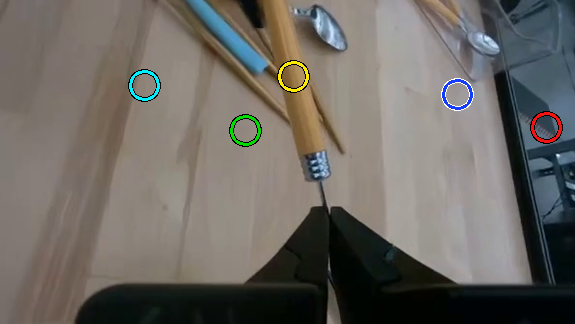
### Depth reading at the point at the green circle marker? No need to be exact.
24 cm.

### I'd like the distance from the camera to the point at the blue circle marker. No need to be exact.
45 cm.

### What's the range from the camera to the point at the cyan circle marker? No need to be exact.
21 cm.

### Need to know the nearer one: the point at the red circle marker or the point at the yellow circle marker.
The point at the yellow circle marker.

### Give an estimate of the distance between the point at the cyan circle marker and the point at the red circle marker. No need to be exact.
405 cm.

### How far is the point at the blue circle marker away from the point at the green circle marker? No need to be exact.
36 cm.

